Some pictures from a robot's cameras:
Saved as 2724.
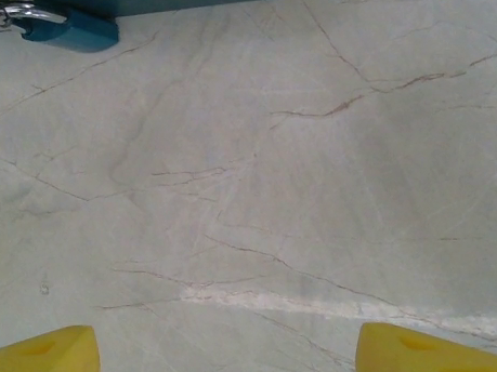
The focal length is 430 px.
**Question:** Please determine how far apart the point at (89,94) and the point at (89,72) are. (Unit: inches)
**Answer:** 0.3

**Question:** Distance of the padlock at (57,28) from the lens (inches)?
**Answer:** 5.4

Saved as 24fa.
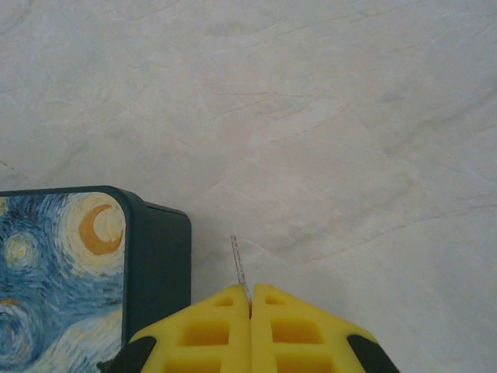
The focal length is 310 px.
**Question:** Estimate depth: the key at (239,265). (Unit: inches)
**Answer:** 7.1

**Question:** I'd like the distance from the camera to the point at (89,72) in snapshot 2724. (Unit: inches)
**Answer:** 6.6

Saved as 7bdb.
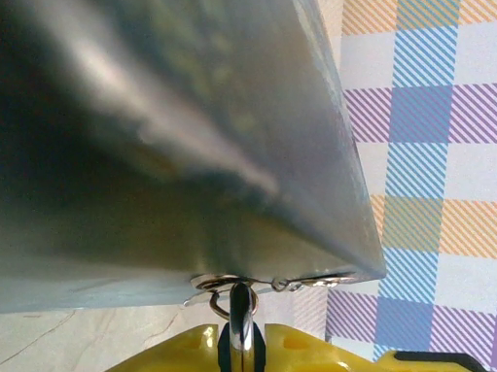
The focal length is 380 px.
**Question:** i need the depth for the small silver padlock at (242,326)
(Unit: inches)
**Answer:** 3.0

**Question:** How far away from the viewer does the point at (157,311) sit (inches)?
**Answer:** 7.7

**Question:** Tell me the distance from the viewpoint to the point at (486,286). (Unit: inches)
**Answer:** 23.4

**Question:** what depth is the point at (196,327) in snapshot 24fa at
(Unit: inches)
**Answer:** 2.8

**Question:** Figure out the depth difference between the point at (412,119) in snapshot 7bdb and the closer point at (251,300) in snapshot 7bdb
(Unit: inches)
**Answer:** 21.3

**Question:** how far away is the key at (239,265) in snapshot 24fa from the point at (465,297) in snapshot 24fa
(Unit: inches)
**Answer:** 4.8

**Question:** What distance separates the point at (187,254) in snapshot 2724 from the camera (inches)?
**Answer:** 6.5

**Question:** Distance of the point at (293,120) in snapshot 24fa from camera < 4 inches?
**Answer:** no

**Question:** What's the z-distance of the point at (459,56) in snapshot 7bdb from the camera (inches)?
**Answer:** 23.2

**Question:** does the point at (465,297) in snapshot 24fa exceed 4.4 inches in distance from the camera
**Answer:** yes

